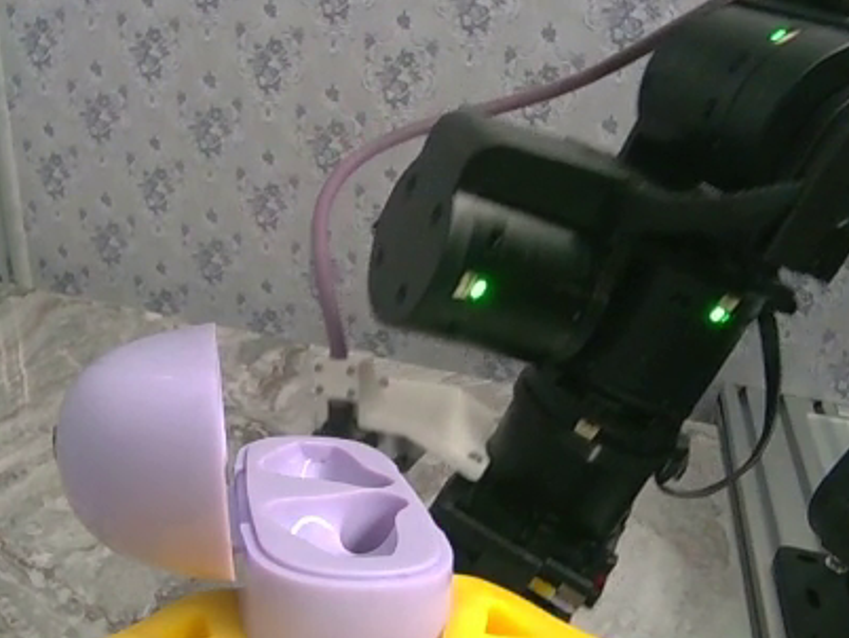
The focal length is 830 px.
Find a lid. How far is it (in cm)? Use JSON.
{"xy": [142, 413], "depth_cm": 7.5}
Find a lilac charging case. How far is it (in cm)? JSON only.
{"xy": [336, 556], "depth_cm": 7.5}
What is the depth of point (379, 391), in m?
0.34
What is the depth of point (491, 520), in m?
0.29
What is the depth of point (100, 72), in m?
0.78
